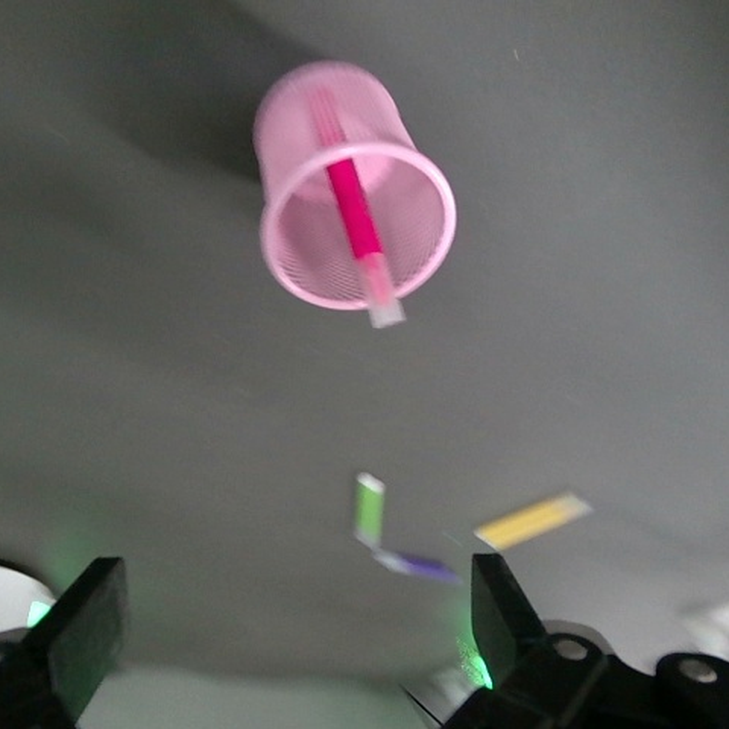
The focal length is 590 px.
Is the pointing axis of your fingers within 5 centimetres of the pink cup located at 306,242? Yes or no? no
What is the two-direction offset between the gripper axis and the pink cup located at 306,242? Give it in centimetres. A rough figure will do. 1 centimetre left, 12 centimetres up
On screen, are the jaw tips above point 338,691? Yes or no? yes
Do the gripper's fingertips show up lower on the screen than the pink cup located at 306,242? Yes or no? yes
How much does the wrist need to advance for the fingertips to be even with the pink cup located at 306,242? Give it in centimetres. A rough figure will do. around 16 centimetres
